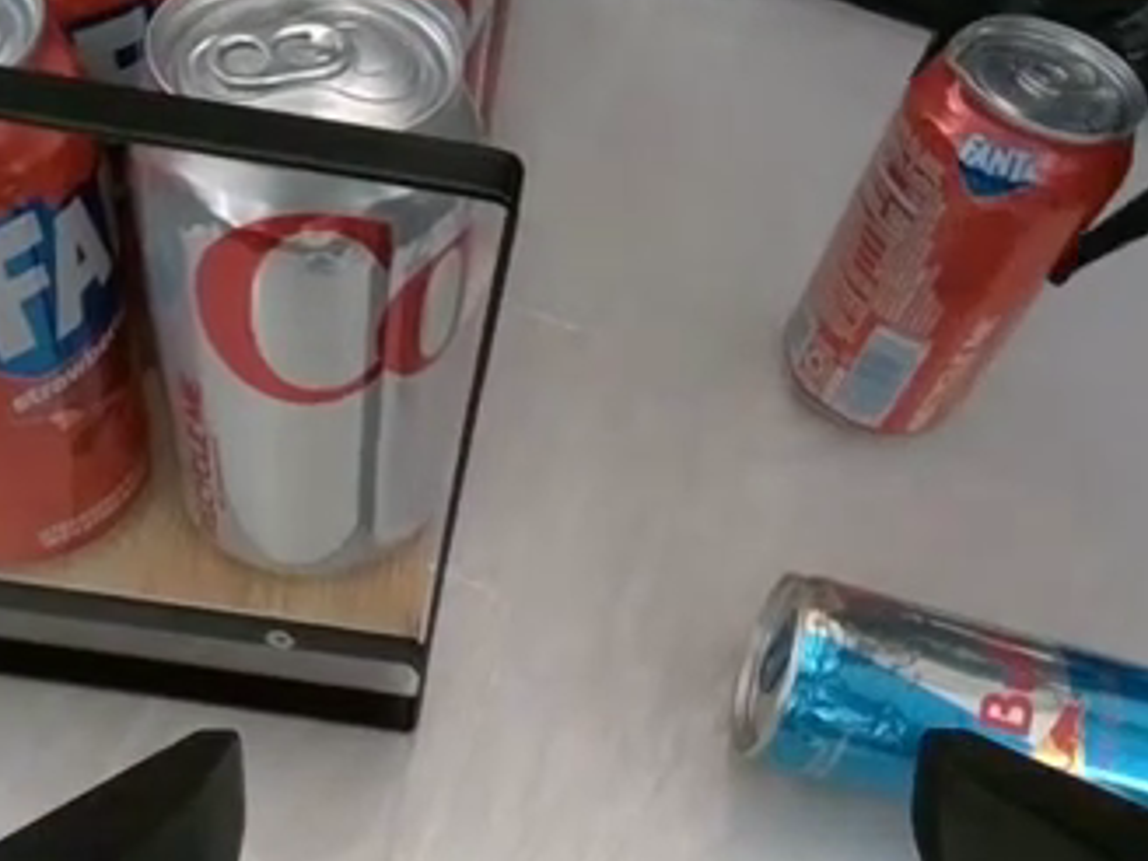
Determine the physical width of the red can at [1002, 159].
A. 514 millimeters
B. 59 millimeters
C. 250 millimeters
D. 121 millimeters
B.
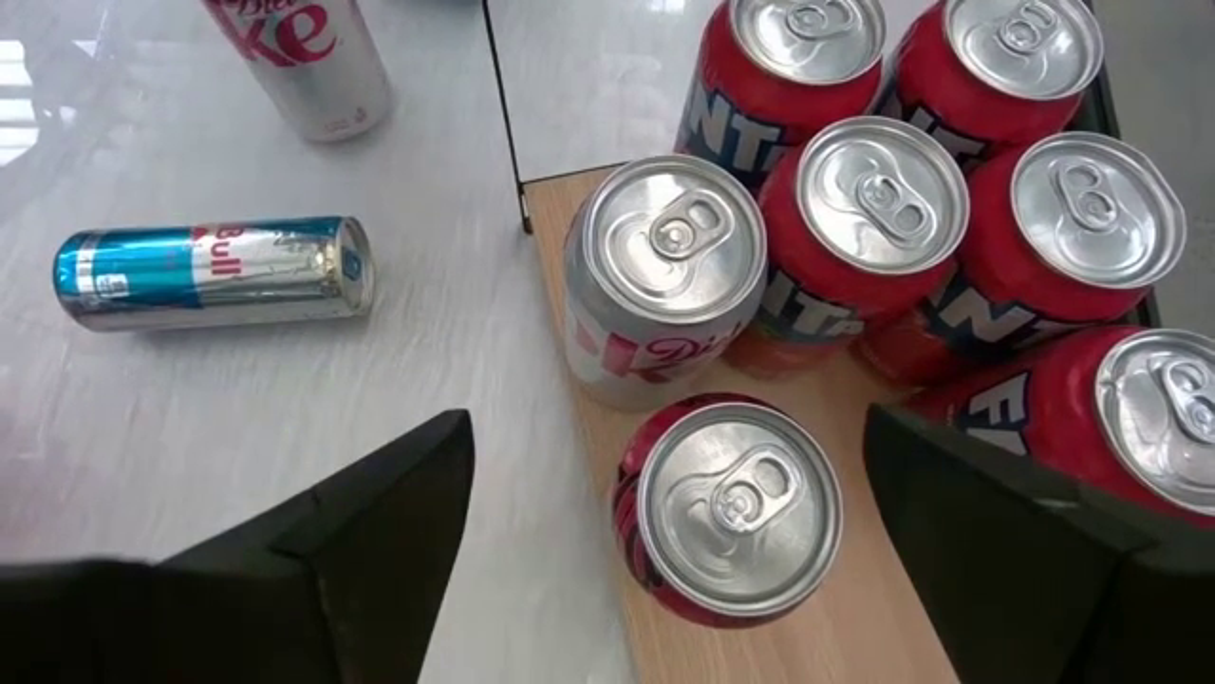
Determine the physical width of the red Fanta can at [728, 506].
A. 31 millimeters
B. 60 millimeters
B.
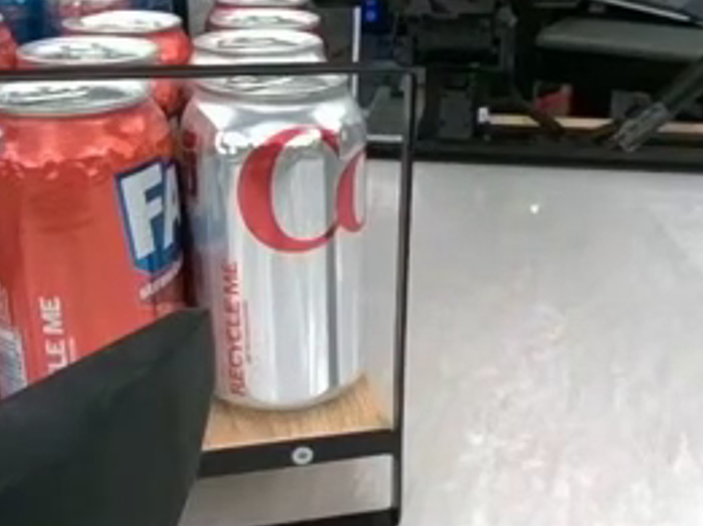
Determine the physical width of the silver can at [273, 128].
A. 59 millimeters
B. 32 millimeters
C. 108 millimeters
A.
